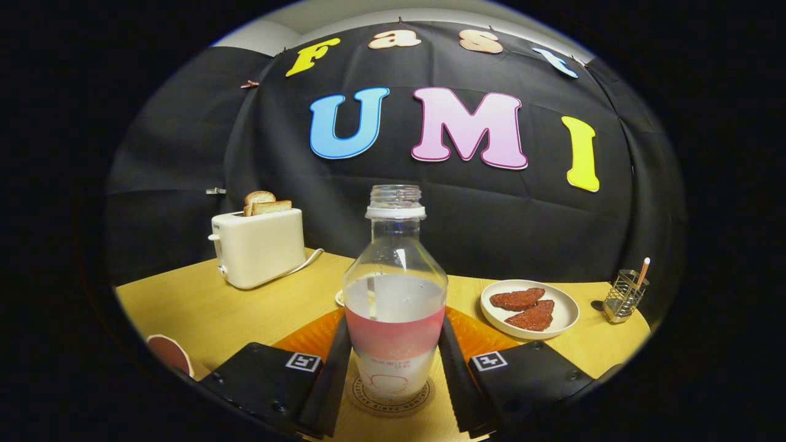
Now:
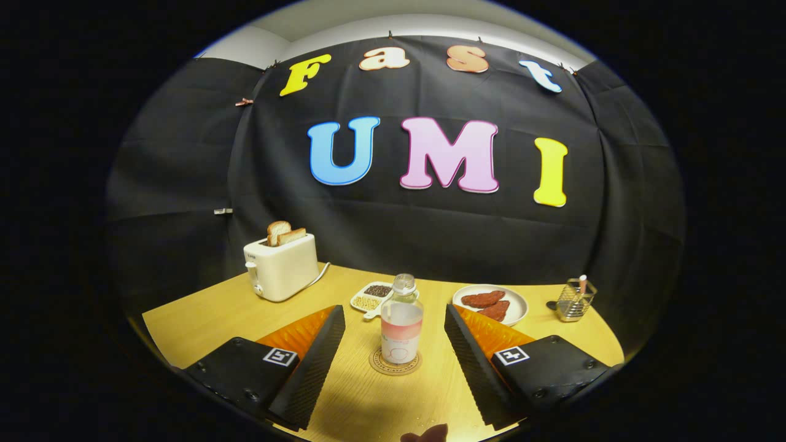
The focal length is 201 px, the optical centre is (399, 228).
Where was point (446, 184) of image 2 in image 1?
[466, 157]
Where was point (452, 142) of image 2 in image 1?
[471, 112]
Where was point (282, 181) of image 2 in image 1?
[279, 159]
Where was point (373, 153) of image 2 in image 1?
[381, 123]
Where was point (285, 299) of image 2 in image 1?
[253, 287]
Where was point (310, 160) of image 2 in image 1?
[310, 134]
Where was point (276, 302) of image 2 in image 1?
[242, 290]
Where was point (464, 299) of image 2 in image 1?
[494, 299]
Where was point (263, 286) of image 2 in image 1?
[228, 268]
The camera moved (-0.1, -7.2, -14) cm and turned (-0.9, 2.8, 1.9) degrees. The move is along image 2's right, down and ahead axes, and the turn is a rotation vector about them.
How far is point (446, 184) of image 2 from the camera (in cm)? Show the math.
In image 1: (466, 157)
Lens distortion: too large to triangulate
Depth by eye ≈ 66.0 cm
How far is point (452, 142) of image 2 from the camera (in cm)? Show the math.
In image 1: (471, 112)
Lens distortion: too large to triangulate
Depth by eye ≈ 62.5 cm
